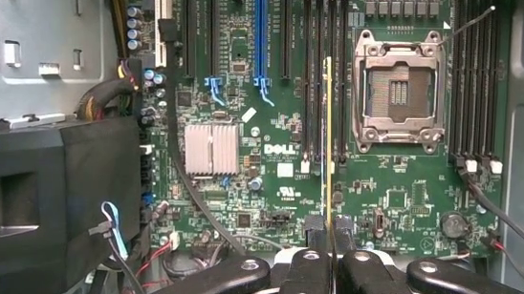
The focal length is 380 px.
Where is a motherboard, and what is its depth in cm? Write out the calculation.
Pixel: (338, 91)
Edges: (144, 73), (504, 73)
Span in pixels = 504 − 144 = 360 px
Real span ≈ 30.2 cm
Depth = focal length × real span ÷ span in pixels = 380 × 30.2 ÷ 360 = 31.9 cm
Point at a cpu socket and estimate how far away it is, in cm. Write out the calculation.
Pixel: (398, 75)
Edges: (397, 142), (399, 42)
Span in pixels = √((399 − 397)² + (142 − 42)²) = 100 px
Real span ≈ 8.4 cm
Depth = focal length × real span ÷ span in pixels = 380 × 8.4 ÷ 100 = 31.9 cm
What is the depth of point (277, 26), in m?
0.32
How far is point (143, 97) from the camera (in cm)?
32.6
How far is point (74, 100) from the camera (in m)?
0.26
